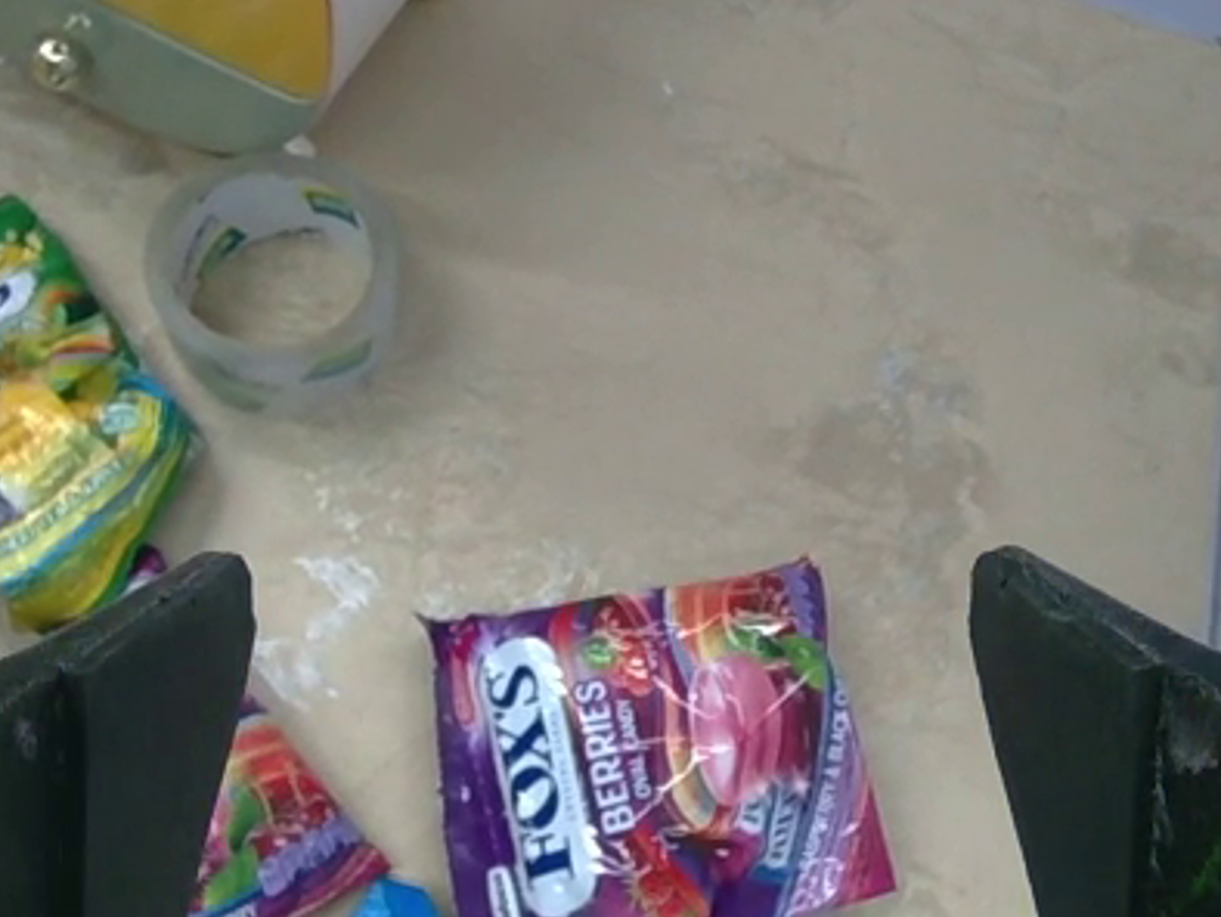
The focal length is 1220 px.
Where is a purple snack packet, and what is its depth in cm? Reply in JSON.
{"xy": [649, 751], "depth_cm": 41.6}
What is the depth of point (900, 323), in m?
0.55
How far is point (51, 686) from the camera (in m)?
0.10
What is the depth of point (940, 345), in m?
0.55
